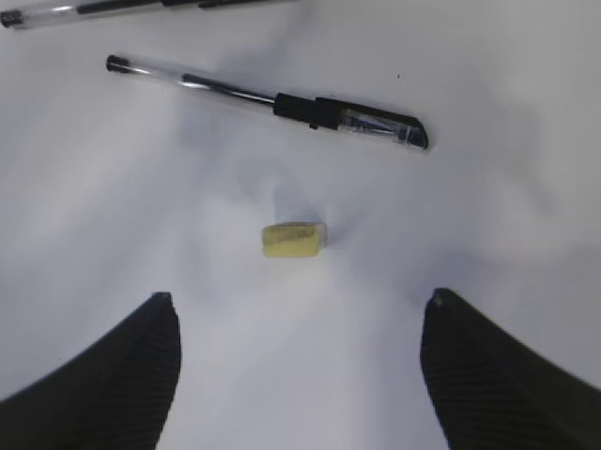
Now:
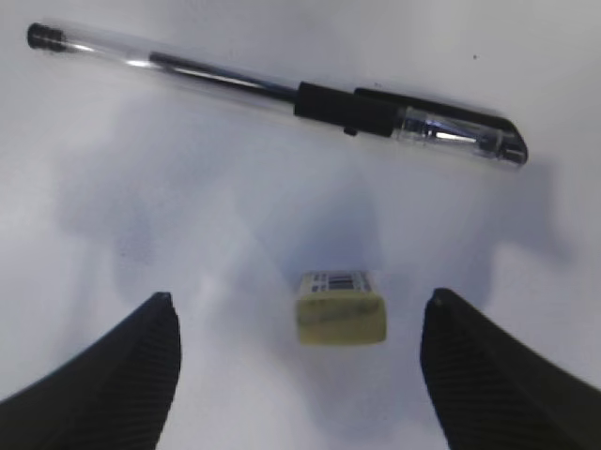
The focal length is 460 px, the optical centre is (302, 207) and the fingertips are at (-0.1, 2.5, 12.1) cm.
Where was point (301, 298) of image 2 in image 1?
[267, 226]
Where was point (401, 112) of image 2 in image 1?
[343, 113]
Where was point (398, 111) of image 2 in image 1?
[341, 112]
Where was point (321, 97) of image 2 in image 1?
[291, 102]
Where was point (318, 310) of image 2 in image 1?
[276, 234]
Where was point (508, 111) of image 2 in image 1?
[417, 111]
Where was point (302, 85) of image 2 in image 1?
[279, 95]
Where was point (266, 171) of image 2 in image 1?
[255, 153]
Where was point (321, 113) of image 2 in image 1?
[290, 114]
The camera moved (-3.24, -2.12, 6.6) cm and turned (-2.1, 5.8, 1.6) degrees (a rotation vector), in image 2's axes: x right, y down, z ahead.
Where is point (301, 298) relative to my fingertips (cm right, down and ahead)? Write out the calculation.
In image 1: (267, 226)
Lens distortion: small
Without the rotation = (267, 226) rotated by (2.1, -5.8, -1.6) degrees = (220, 211)
Disparity in y = 211 - 298 = -87 px
Pixels from centre = 211 - 207 = 4 px
Depth = (focal length × move down - pixels from centre × move ahead) / disparity = (460 × (-2.12) - 4 × 6.6) / (-87) = (-975.2 - 26.4) / (-87) = -1001.6 / (-87) = 11.5 cm
Right of the camera = (x - centre x) × depth / focal length = (301 - 302) × 11.5 / 460 = 0.0 cm
Down from the camera = (y - centre y) × depth / focal length = (298 - 207) × 11.5 / 460 = 2.3 cm
From the fingertips = (right, down, depth) - fingertips = (0.0, 2.3, 11.5) - (-0.1, 2.5, 12.1) = (0.1, -0.2, -0.6) cm
Between the fingers? yes
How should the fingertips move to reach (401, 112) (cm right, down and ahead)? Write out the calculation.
In image 1: (343, 113)
Lens distortion: small
Without the rotation = (343, 113) rotated by (2.1, -5.8, -1.6) degrees = (294, 95)
Disparity in x = 294 - 401 = -107 px
Pixels from centre = 294 - 302 = -8 px
Depth = (focal length × move right - pixels from centre × move ahead) / disparity = (460 × (-3.24) - (-8) × 6.6) / (-107) = (-1490.4 - (-52.8)) / (-107) = -1437.6 / (-107) = 13.4 cm
Right of the camera = (x - centre x) × depth / focal length = (401 - 302) × 13.4 / 460 = 2.9 cm
Down from the camera = (y - centre y) × depth / focal length = (112 - 207) × 13.4 / 460 = -2.8 cm
From the fingertips = (right, down, depth) - fingertips = (2.9, -2.8, 13.4) - (-0.1, 2.5, 12.1) = (3.0, -5.3, 1.3) cm
Between the fingers? no
